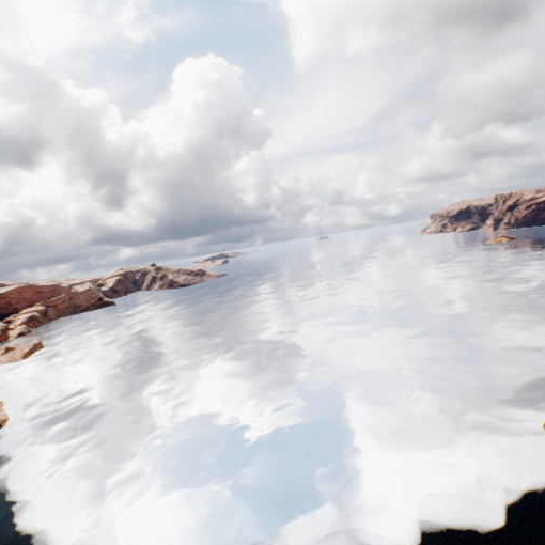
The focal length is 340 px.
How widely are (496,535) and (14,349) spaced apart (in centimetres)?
7544

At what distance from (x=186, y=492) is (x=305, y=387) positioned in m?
14.4

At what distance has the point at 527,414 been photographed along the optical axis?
950 inches

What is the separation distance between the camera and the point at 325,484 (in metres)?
20.6

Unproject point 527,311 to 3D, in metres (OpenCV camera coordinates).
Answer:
(31.41, 4.78, 43.93)

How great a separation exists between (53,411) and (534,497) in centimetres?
4058

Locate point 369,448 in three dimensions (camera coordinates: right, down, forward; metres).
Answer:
(6.20, 11.36, 23.10)

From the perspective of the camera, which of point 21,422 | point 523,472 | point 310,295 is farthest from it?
point 310,295

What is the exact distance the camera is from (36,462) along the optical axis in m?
27.4

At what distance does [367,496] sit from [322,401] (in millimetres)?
10708

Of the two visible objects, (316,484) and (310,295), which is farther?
(310,295)

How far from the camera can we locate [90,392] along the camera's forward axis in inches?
1574

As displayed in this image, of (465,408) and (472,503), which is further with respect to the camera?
(465,408)

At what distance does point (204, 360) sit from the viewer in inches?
1761

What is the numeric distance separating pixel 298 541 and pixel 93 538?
11289mm

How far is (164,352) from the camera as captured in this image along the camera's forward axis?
169ft

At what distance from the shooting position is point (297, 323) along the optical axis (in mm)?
55396

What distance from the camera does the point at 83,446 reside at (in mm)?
28626

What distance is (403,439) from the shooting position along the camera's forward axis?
23.4 metres

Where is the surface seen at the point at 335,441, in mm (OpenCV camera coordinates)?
(4207, 11571, 24280)

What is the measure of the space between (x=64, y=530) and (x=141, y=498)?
13.9 ft

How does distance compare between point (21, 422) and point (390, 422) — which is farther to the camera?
point (21, 422)

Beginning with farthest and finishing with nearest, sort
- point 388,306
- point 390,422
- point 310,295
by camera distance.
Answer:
point 310,295 → point 388,306 → point 390,422
